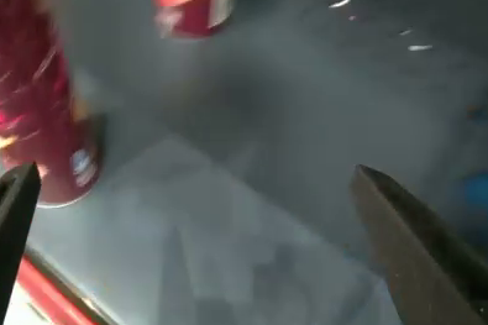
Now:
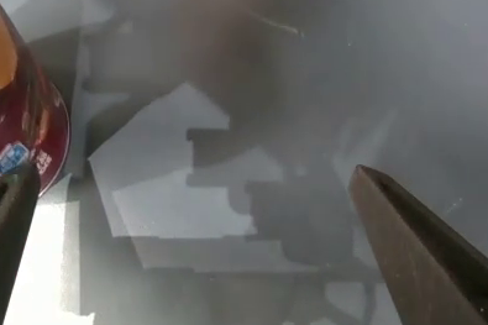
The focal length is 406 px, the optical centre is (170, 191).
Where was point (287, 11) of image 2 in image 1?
[210, 90]
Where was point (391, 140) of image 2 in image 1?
[276, 154]
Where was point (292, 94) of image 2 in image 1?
[215, 133]
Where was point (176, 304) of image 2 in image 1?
[149, 249]
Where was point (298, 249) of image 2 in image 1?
[222, 216]
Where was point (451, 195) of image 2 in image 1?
[316, 183]
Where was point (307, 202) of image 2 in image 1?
[226, 190]
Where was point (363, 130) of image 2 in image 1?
[259, 150]
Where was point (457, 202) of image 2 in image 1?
[320, 186]
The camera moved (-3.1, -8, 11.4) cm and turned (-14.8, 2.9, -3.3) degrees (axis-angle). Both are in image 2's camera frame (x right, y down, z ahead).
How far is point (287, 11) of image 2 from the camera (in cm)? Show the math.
In image 1: (210, 90)
Lens distortion: small
Without the rotation = (210, 90) rotated by (14.8, -2.9, 3.3) degrees = (202, -29)
Parallax in x = 202 - 287 = -85 px
Pixels from centre = 202 - 170 = 32 px
Depth = (focal length · move right - pixels from centre · move ahead) / parallax = (406 · (-3.1) - 32 · 11.4) / (-85) = (-1258.6 - 364.8) / (-85) = -1623.4 / (-85) = 19.1 cm
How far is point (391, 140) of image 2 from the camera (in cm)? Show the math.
In image 1: (276, 154)
Lens distortion: small
Without the rotation = (276, 154) rotated by (14.8, -2.9, 3.3) degrees = (265, 50)
Parallax in x = 265 - 391 = -126 px
Pixels from centre = 265 - 170 = 95 px
Depth = (focal length · move right - pixels from centre · move ahead) / parallax = (406 · (-3.1) - 95 · 11.4) / (-126) = (-1258.6 - 1083) / (-126) = -2341.6 / (-126) = 18.6 cm
